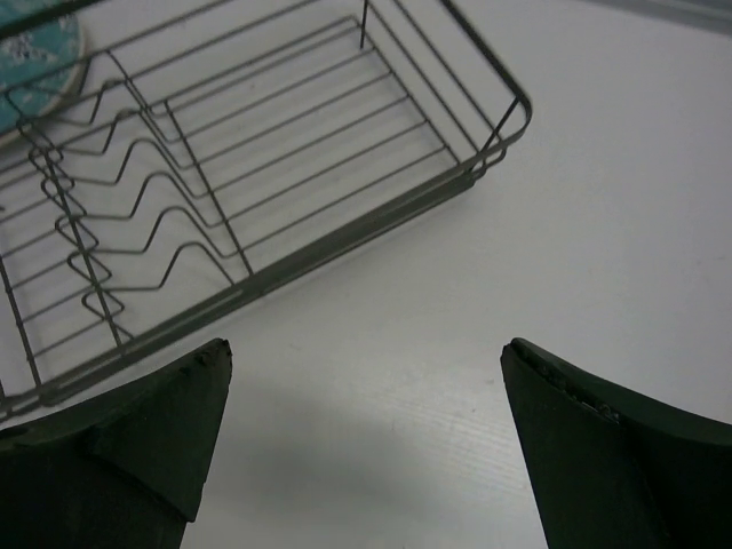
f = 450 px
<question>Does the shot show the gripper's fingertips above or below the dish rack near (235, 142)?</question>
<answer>Below.</answer>
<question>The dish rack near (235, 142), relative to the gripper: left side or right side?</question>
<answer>Left.</answer>
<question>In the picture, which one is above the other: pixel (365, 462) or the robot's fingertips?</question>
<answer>The robot's fingertips.</answer>
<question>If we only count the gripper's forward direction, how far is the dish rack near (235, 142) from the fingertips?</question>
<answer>27.6 cm.</answer>
